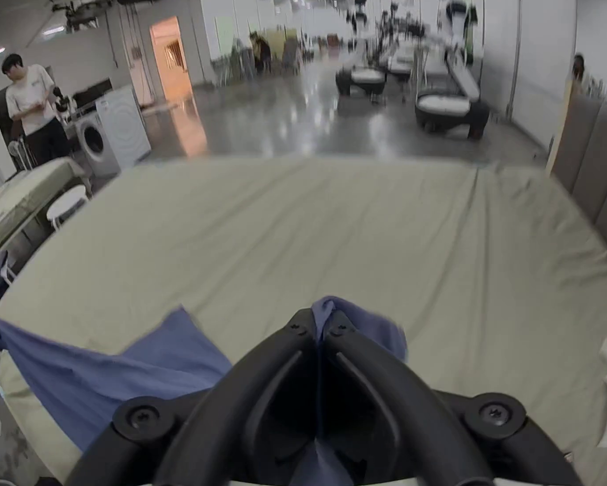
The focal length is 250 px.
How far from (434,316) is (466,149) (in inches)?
84.38

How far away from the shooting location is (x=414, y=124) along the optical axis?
7.873ft

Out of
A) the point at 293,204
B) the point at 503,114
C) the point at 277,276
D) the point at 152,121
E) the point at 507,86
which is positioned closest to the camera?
the point at 277,276

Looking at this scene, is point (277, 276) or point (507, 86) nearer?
point (277, 276)

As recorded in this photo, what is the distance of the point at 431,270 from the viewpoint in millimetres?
483

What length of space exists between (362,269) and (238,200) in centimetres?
44.0

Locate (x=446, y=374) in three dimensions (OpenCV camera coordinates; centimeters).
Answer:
(22.4, 22.1, 33.1)

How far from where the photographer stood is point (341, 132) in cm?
234.8

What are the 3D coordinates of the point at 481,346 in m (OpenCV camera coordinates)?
(0.304, 0.193, 0.348)

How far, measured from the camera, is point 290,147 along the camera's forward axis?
2.203 metres

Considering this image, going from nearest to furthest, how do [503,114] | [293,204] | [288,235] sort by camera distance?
[288,235]
[293,204]
[503,114]

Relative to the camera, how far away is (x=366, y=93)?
308.0 cm

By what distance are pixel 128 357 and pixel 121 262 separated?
0.311 metres

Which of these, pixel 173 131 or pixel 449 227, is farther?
pixel 173 131

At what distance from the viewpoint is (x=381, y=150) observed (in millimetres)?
1965

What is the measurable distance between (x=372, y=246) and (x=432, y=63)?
2179 millimetres

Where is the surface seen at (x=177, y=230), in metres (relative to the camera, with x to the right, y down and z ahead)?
(-0.367, -0.028, 0.677)

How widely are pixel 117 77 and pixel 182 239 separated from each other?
794.0 centimetres

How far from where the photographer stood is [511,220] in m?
0.541

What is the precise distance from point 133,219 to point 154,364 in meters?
0.563

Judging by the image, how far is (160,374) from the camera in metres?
0.371

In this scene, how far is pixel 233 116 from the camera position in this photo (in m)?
3.347

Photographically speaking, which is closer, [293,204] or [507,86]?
[293,204]
